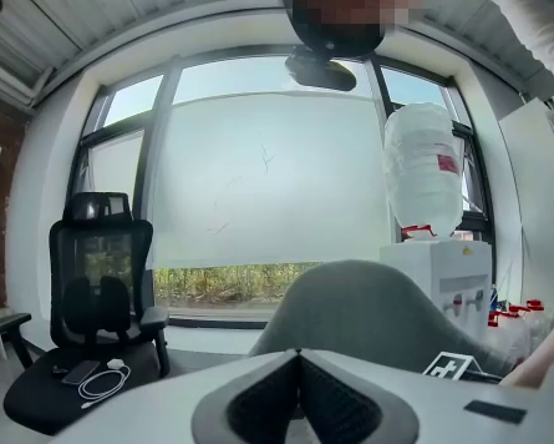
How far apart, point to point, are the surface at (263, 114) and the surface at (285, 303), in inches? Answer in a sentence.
Taking depth into account, the surface at (263, 114) and the surface at (285, 303) are 52 in apart.
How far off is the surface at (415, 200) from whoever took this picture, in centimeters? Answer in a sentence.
The estimated depth of the surface at (415, 200) from the camera is 52 cm.
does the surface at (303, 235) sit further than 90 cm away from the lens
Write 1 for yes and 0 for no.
1
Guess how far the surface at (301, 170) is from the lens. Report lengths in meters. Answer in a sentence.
The surface at (301, 170) lies at roughly 1.17 m from the camera.
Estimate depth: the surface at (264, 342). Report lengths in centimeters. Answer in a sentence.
The z-distance from the camera to the surface at (264, 342) is 27 cm.
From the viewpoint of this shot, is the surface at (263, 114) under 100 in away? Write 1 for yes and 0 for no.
1
